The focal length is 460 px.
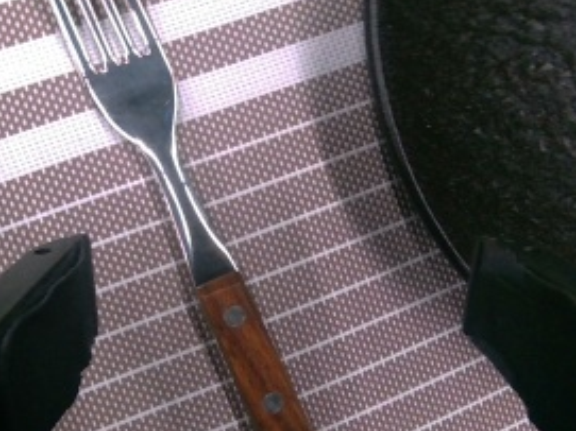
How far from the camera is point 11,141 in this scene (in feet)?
0.394

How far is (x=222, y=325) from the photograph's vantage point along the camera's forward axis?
0.126 metres

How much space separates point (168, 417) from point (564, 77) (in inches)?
6.10

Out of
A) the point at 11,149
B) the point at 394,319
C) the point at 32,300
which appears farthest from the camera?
the point at 394,319

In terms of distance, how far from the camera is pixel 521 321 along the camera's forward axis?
83mm

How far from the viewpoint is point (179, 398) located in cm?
13.1

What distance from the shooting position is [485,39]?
0.140 metres

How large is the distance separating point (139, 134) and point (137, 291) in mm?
45

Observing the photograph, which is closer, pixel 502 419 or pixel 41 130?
pixel 41 130

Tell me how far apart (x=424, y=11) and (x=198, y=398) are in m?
0.125

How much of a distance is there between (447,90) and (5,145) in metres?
0.123

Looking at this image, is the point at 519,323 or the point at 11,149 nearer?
the point at 519,323

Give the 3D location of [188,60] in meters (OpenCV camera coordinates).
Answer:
(-0.029, -0.044, 0.131)

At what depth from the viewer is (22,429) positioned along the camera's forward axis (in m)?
0.060

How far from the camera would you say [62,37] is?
0.122m

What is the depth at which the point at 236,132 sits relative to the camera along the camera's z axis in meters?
0.135

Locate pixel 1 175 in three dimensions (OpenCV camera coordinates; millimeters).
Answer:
(-79, -11, 120)
